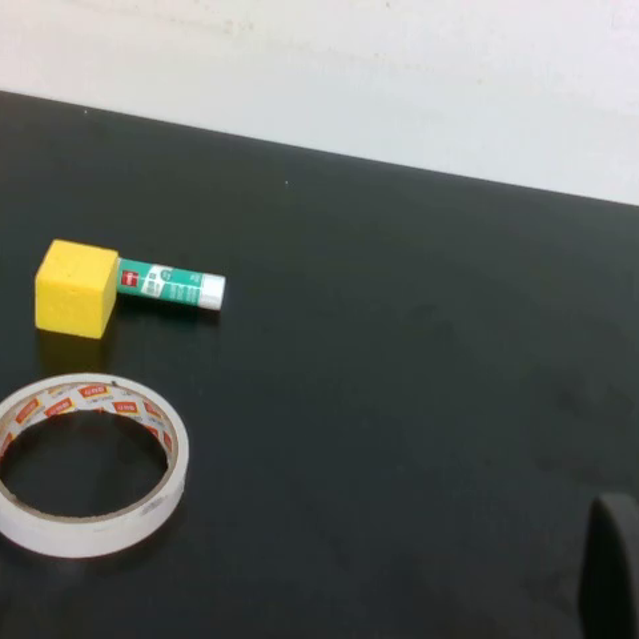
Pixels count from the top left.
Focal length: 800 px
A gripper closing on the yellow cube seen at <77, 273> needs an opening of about 5 centimetres.
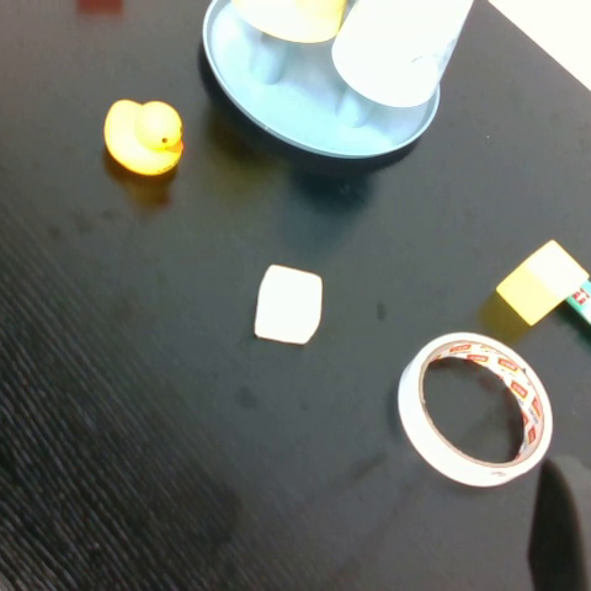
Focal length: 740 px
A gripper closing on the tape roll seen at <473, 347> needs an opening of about 9 centimetres.
